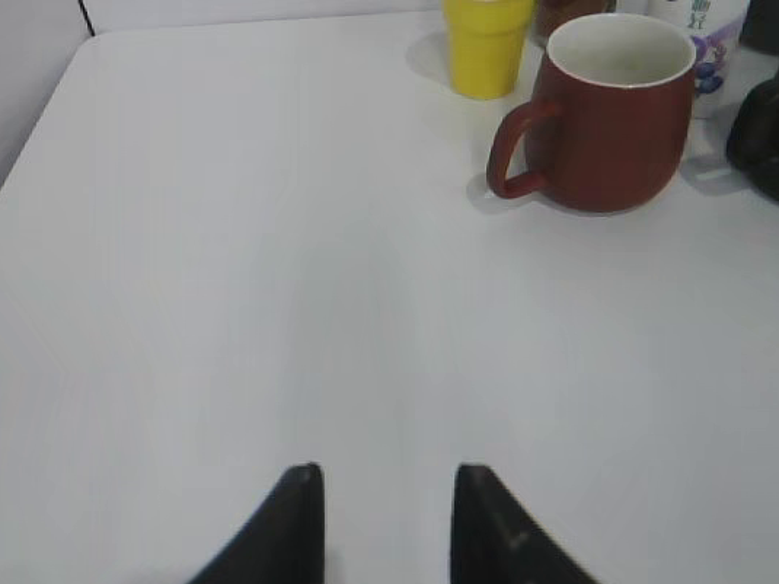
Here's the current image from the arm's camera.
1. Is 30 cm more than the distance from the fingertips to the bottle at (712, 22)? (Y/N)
N
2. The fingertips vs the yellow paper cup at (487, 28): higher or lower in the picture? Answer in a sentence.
In the picture, the fingertips appear lower than the yellow paper cup at (487, 28).
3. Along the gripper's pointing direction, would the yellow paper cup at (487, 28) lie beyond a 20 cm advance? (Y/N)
Y
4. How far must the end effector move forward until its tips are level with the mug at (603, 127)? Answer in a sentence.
The mug at (603, 127) lies ahead of the gripper tips, along the gripper axis, by 29.0 cm.
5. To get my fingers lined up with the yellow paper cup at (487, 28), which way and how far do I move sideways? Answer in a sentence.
Lining my fingers up with the yellow paper cup at (487, 28) takes a sideways move of 7.1 cm to the right.
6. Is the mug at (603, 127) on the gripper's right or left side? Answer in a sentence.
To bring the tool in line with the mug at (603, 127), nudge it right.
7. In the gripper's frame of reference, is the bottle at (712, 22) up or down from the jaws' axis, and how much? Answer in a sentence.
The up/down move of the end effector in its own frame that lines it up with the bottle at (712, 22) is 9.0 cm up.
